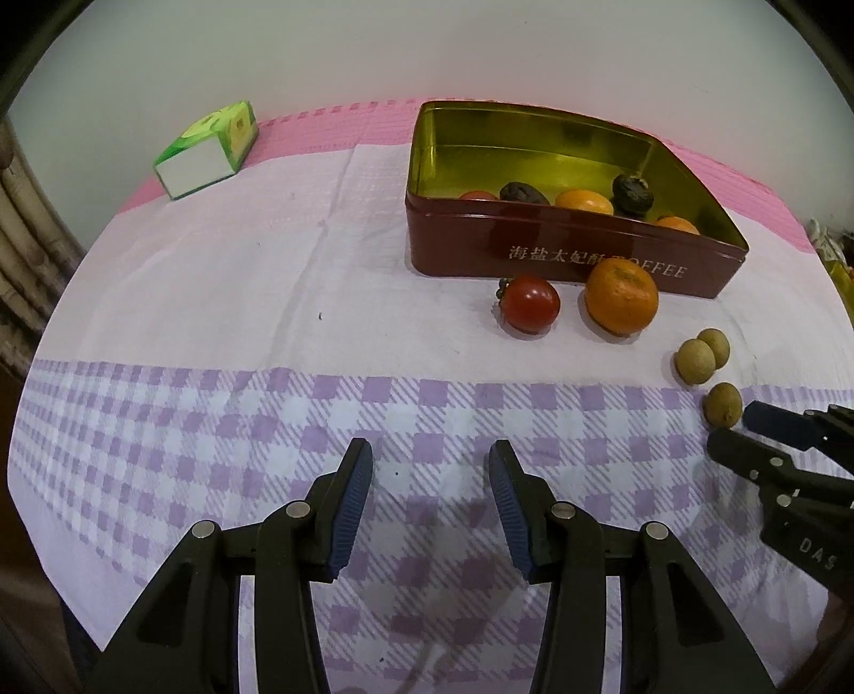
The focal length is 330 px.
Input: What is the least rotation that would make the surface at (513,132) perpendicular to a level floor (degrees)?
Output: 0
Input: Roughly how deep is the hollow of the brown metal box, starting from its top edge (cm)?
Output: 4.7
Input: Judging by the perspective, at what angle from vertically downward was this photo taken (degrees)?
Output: 30
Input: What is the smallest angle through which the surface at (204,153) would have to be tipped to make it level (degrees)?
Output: 88
